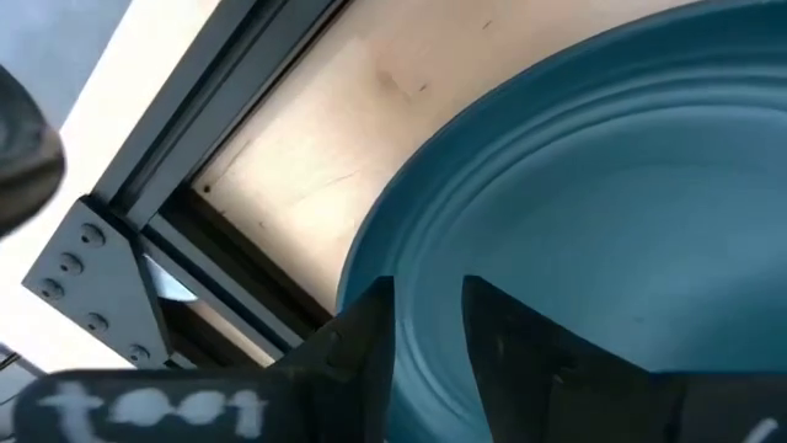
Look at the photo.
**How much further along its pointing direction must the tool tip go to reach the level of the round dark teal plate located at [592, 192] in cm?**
1.6 cm

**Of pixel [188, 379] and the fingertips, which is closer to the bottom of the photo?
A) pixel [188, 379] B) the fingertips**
A)

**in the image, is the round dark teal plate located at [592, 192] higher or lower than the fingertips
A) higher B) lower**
A)

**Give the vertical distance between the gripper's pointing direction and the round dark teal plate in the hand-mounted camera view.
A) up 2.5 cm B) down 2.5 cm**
A)

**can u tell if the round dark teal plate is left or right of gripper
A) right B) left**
A)

